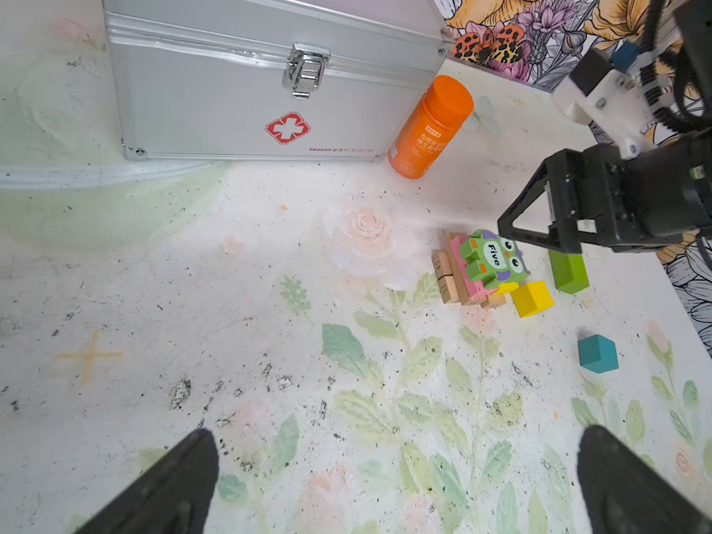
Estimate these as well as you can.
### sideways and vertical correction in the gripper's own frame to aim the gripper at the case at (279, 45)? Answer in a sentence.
To center the case at (279, 45) on the tool axis, the gripper moves 8.5cm left and 8.4cm up.

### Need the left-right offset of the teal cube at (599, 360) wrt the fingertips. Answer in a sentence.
The horizontal offset in the image from the tool tip to the teal cube at (599, 360) is 23.4cm right.

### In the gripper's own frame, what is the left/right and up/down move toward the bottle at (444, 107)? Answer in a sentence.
The sideways and vertical offset from the gripper's axis to the bottle at (444, 107) is 4.9cm right and 3.0cm up.

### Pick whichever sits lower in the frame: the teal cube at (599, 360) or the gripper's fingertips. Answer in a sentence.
In the frame, the gripper's fingertips appear lower than the teal cube at (599, 360).

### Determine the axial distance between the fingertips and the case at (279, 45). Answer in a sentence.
Ignoring sideways offset, the case at (279, 45) is ahead of the fingertips along the approach axis by 24.1cm.

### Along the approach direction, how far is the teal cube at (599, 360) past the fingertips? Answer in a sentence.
The gripper's remaining advance to be level with the teal cube at (599, 360) is 26.2cm.

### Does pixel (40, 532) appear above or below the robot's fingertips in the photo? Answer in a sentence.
In the photo, pixel (40, 532) is below the robot's fingertips.

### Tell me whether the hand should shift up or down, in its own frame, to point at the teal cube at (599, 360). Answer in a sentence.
In the gripper's frame, the vertical direction toward the teal cube at (599, 360) is down.

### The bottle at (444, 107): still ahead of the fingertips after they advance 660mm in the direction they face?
nope

